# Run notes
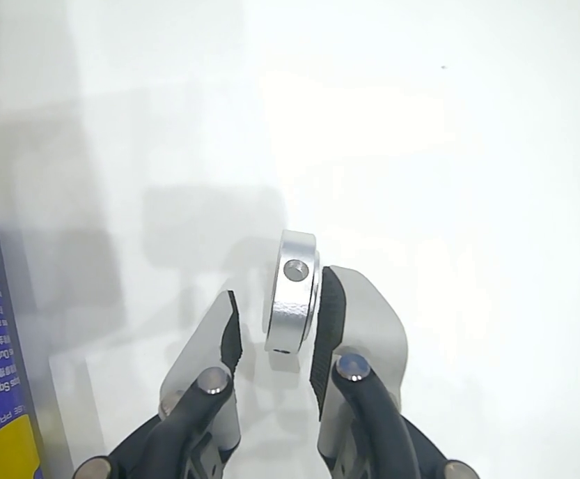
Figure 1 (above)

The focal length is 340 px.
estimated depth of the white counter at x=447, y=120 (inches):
6.9
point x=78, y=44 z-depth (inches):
6.8
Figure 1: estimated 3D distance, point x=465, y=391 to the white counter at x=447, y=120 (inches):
5.4
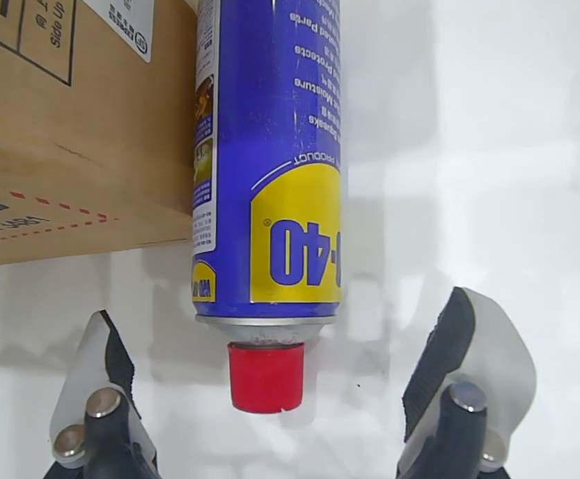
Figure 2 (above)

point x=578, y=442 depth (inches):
5.3
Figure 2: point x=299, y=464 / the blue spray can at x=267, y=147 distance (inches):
6.4
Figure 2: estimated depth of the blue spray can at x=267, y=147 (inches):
4.8
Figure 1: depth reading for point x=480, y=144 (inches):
6.9
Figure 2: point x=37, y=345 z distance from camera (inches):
9.4
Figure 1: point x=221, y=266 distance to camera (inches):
6.4
